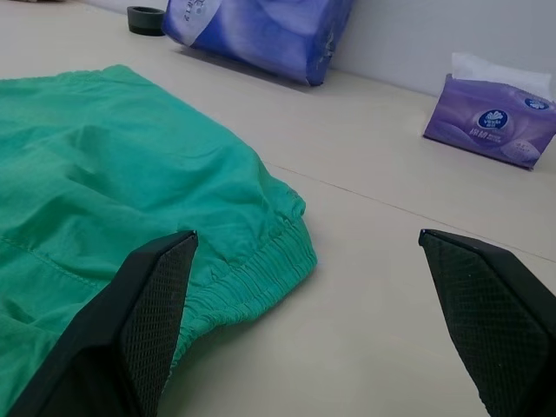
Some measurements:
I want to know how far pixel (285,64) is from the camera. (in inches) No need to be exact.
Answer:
Maybe 18 inches.
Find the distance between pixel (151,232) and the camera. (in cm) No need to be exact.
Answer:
That's 16 centimetres.
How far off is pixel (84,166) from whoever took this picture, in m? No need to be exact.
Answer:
Around 0.19 metres.
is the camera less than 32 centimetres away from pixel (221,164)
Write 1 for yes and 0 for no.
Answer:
1
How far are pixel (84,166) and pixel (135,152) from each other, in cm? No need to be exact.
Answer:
I'd say 4 centimetres.
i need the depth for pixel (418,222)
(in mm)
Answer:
Maybe 248 millimetres.
